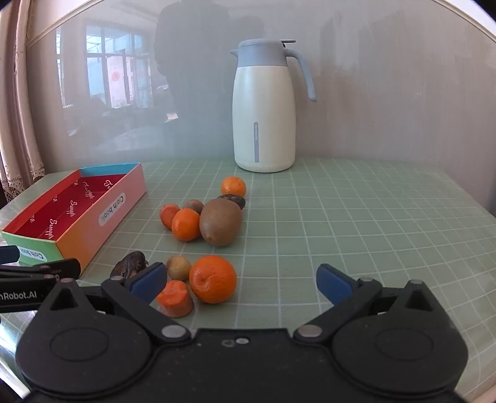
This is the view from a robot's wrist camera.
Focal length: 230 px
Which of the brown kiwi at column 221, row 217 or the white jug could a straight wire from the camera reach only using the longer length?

The white jug.

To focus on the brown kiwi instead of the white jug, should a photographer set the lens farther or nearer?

Nearer.

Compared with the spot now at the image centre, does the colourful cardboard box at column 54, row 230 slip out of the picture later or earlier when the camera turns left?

Later.

